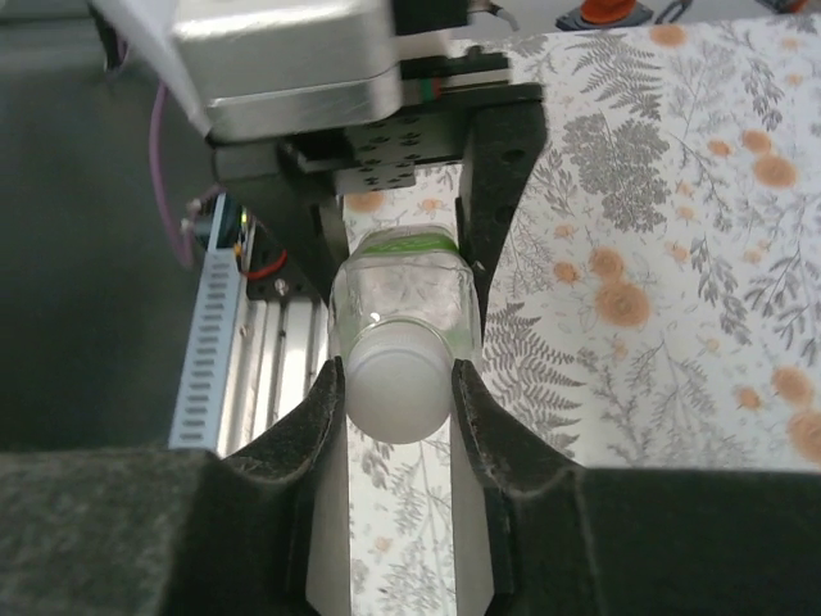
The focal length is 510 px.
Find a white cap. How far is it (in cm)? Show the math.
Position in the image: (400, 365)
Edges: (398, 322), (398, 443)
Span in the image = 443 - 322 = 121 px
Actual span ≈ 3.4 cm
Distance from the camera = focal length * actual span / span in the image = 510 * 3.4 / 121 = 14.3 cm
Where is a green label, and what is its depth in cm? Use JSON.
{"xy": [423, 243], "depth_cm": 19.8}
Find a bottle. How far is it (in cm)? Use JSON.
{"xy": [403, 320], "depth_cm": 15.1}
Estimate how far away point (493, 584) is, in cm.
6.8
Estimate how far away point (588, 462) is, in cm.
38.5
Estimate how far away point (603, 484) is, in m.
0.035
